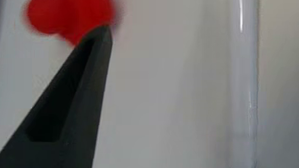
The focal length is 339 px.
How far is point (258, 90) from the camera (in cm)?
20.5
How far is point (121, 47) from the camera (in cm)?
23.9
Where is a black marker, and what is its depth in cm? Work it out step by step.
Location: (243, 40)
Opposite edges: (229, 41), (258, 41)
Apparent span = 258 - 229 = 29 px
Actual span ≈ 1.7 cm
Depth = focal length · actual span / apparent span = 339 · 1.7 / 29 = 19.9 cm
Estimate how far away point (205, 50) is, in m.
0.215
